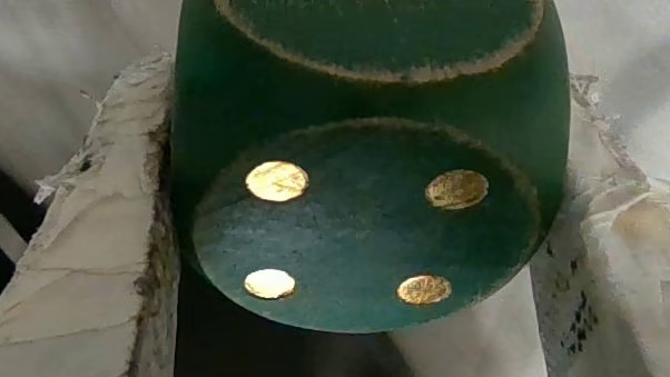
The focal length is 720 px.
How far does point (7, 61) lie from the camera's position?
0.429m

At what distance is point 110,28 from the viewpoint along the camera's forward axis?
0.415 metres

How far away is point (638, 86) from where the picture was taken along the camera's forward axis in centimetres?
46.3

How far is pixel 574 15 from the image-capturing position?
422mm
